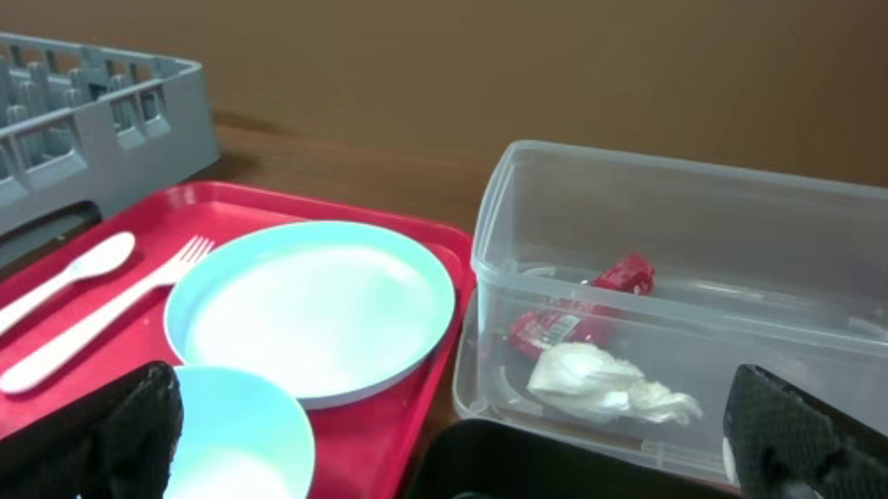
**fingertips—the white tissue distance, in metres? Digits only.**
0.223

